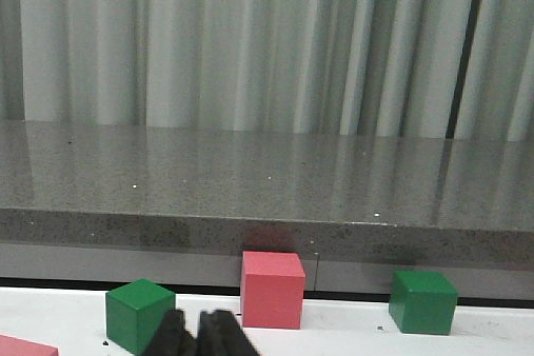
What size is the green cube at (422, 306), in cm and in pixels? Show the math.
True size ≈ 6.3 cm
Edge pixels: (420, 332), (425, 272)
Apparent size = √((425 - 420)² + (332 - 272)²) = 60 px
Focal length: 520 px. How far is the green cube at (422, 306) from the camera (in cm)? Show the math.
Depth = focal length · true size / apparent size = 520 · 6.3 / 60 = 54.6 cm
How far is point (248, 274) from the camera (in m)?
0.509
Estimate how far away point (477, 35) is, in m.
1.086
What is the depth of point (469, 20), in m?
1.084
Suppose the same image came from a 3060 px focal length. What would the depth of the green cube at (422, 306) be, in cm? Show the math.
Depth = focal length · true size / apparent size = 3060 · 6.3 / 60 = 321.3 cm
